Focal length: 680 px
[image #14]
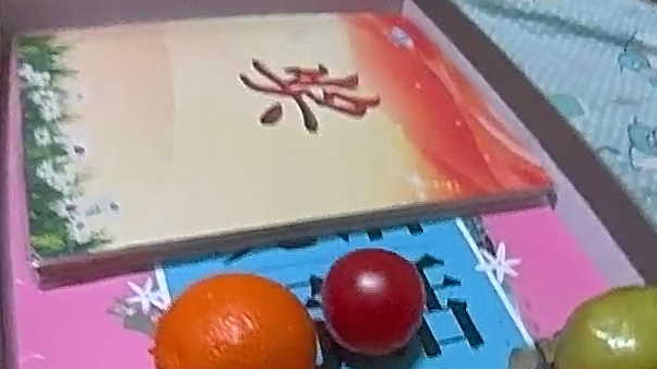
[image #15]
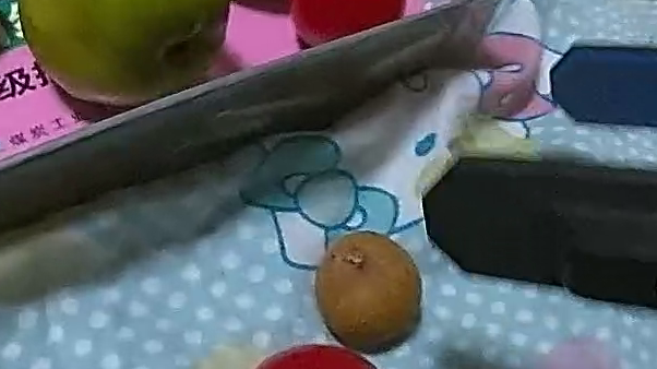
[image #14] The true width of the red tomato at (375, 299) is 0.031 m.
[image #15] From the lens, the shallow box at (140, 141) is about 0.120 m away.
